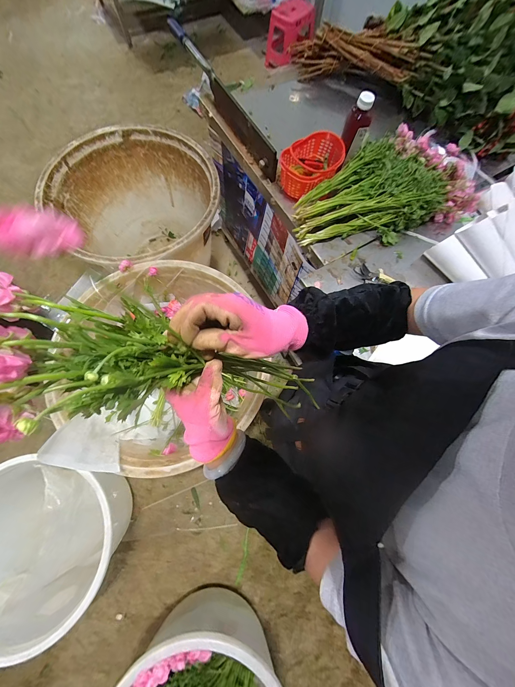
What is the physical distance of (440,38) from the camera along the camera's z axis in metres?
0.85

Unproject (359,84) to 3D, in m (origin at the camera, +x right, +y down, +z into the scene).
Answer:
(0.415, -1.050, 1.019)

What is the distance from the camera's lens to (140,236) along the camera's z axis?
1629mm

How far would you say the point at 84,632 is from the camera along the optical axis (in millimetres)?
1058

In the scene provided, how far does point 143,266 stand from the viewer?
96.8 centimetres

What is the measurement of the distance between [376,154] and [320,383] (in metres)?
0.78

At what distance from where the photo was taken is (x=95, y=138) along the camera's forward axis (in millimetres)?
1197

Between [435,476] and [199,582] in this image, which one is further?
[199,582]

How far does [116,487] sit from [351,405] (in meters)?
1.24

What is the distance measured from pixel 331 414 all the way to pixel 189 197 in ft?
4.85

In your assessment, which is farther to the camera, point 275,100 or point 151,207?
point 151,207

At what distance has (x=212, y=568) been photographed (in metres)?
1.14

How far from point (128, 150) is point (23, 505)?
176.3cm

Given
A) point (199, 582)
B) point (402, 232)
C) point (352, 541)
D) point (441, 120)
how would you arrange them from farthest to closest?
point (199, 582) → point (441, 120) → point (402, 232) → point (352, 541)

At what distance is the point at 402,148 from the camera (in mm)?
831

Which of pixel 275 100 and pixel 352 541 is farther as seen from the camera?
pixel 275 100

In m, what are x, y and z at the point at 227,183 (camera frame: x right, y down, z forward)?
(-0.141, -0.762, 1.198)

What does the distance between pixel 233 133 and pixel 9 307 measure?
1008mm

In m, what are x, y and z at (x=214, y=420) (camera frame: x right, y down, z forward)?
(-0.045, 0.080, 0.260)

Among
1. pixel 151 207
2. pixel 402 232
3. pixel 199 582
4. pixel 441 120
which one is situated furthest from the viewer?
pixel 151 207

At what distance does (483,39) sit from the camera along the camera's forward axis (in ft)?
2.54

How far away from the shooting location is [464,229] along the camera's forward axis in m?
0.69

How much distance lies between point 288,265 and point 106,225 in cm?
112.6
